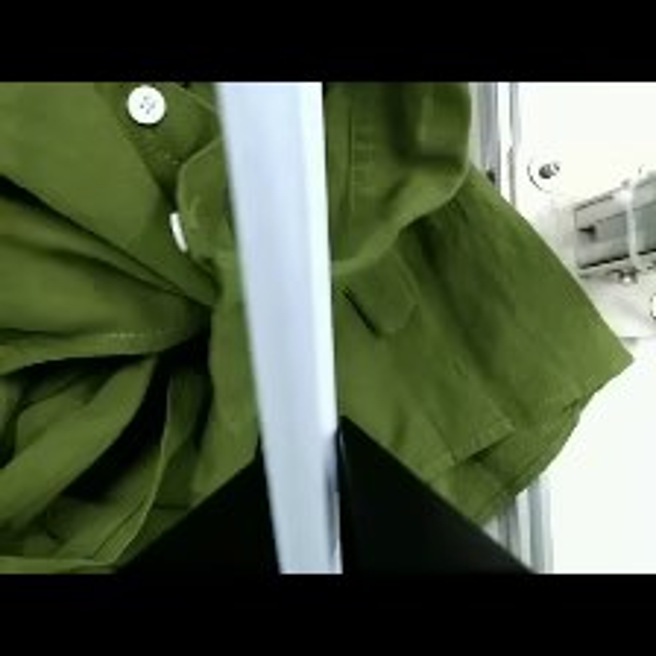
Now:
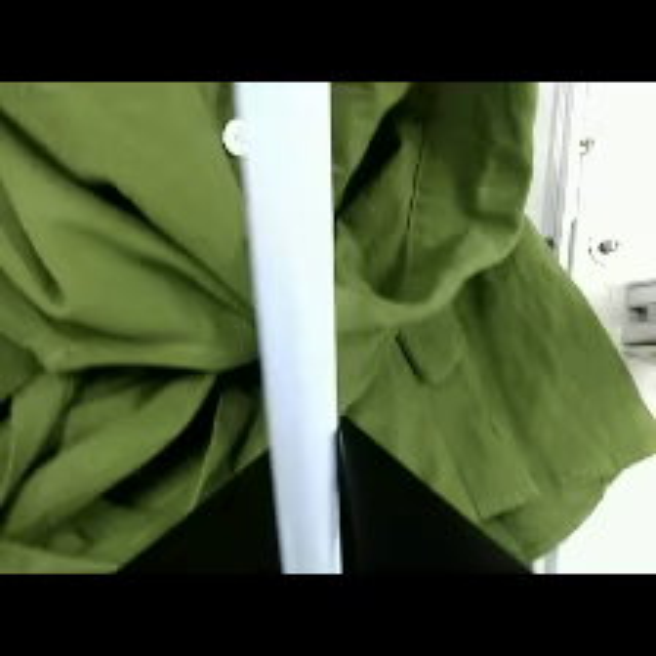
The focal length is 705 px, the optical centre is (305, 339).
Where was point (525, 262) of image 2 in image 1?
[467, 199]
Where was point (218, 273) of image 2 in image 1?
[134, 254]
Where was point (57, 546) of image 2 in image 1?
[27, 549]
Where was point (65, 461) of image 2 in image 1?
[19, 465]
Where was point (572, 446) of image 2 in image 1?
[539, 376]
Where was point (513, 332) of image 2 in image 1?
[465, 271]
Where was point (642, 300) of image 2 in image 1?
[590, 219]
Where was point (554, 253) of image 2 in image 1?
[496, 186]
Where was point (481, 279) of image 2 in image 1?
[426, 223]
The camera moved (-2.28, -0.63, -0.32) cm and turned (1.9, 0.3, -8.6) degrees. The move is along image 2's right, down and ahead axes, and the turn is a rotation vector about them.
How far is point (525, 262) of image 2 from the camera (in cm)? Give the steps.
In image 1: (467, 199)
Lens distortion: small
Corrected for the turn = (467, 199) rotated by (-1.9, -0.3, 8.6) degrees = (479, 249)
Shift in x = 479 - 525 = -46 px
Pixels from centre = 479 - 305 = 174 px
Depth = (focal length × move right - pixels from centre × move ahead) / shift = (705 × (-2.28) - 174 × (-0.32)) / (-46) = (-1607.4 - (-55.68)) / (-46) = -1551.72 / (-46) = 33.7 cm
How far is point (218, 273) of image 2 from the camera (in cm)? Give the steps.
In image 1: (134, 254)
Lens distortion: small
Corrected for the turn = (134, 254) rotated by (-1.9, -0.3, 8.6) degrees = (144, 253)
Shift in x = 144 - 218 = -74 px
Pixels from centre = 144 - 305 = -161 px
Depth = (focal length × move right - pixels from centre × move ahead) / shift = (705 × (-2.28) - (-161) × (-0.32)) / (-74) = (-1607.4 - 51.52) / (-74) = -1658.92 / (-74) = 22.4 cm
